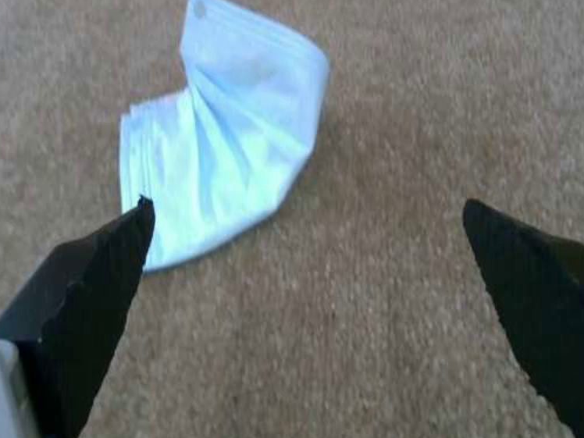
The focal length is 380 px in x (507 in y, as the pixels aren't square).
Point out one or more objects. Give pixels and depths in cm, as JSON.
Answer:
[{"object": "folded pale blue tissue", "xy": [225, 137], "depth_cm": 20.2}]

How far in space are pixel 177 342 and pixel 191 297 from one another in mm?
17

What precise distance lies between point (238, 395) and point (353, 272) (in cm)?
6.5

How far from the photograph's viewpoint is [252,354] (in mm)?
159

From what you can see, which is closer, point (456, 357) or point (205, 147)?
point (456, 357)

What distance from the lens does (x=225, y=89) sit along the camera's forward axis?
198 millimetres

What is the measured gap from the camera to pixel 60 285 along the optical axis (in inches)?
3.02

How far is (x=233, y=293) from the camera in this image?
6.88 inches

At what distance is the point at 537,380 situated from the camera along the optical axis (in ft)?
0.301

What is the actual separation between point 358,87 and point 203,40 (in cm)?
10.2

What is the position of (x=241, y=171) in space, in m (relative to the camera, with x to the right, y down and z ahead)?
(-0.026, -0.018, 0.195)

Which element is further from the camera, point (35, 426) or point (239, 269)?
point (239, 269)

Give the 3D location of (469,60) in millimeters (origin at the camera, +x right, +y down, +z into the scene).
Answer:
(114, -76, 245)

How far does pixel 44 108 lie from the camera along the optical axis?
0.892 ft

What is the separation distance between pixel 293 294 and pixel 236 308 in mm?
26

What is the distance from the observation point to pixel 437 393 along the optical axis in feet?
0.472

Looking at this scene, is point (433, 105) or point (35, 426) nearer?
point (35, 426)

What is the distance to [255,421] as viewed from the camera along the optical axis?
145 mm
